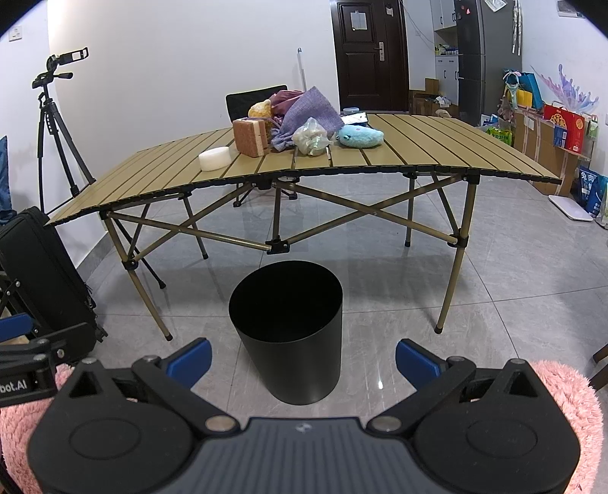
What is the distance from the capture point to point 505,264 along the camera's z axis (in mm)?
924

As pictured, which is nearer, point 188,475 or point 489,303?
point 188,475

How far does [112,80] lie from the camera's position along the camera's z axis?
59.18 inches

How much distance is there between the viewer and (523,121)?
139.5cm

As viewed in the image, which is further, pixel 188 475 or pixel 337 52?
pixel 337 52

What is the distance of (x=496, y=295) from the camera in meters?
0.812

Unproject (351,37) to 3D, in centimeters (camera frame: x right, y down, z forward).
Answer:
(67.0, -343.3, 298.4)

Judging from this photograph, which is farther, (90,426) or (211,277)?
(211,277)

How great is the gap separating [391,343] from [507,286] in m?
0.526

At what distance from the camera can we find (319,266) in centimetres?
58.9

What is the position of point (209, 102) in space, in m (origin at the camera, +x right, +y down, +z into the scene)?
(-0.726, -1.294, 1.757)

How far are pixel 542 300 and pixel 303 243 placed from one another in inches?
38.68

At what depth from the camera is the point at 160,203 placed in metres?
1.746

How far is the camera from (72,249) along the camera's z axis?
1.063 meters

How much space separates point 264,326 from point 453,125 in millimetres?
793

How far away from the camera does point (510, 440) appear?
41 mm

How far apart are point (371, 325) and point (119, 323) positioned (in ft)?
2.981

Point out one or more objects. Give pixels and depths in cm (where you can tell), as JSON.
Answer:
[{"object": "folding slatted table", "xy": [437, 152], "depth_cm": 45.2}, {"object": "white round foam block", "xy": [214, 159], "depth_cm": 47.1}, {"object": "cork brick", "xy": [249, 137], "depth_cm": 47.8}, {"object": "black suitcase", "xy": [41, 266]}, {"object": "crumpled clear plastic bag", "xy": [311, 138]}, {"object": "blue plush toy", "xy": [361, 136], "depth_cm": 46.2}]
